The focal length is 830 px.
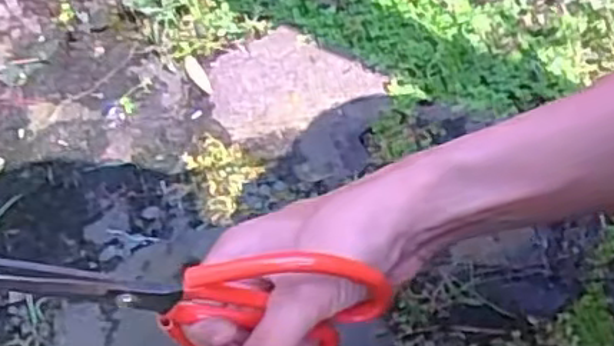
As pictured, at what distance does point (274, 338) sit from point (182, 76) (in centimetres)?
31.8

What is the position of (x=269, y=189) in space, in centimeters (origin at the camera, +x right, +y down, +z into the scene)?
(-2.7, 1.2, 59.8)

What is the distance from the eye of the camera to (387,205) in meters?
0.39

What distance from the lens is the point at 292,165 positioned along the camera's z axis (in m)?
0.60

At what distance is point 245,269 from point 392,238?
0.236ft

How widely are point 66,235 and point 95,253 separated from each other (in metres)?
0.03

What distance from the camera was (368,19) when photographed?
663 millimetres

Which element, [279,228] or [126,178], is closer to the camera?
[279,228]

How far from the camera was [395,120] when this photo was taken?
2.023ft

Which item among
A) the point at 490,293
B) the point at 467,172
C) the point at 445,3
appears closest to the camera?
the point at 467,172

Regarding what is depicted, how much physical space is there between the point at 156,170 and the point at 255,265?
0.27 metres

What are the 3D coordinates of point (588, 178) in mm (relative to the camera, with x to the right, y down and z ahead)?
(131, 2, 381)

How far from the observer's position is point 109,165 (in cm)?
60.9

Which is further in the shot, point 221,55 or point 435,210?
point 221,55

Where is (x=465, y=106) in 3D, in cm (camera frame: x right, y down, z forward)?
(11.9, -5.0, 61.7)

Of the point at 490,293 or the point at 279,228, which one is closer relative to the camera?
the point at 279,228

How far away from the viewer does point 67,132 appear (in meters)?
0.62

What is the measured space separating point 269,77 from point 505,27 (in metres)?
0.20

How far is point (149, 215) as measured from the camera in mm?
589

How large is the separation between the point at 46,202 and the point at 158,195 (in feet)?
0.26

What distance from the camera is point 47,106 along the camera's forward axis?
2.067ft

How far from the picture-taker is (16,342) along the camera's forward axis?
55.3 centimetres

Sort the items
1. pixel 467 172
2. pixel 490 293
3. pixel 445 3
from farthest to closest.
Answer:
1. pixel 445 3
2. pixel 490 293
3. pixel 467 172
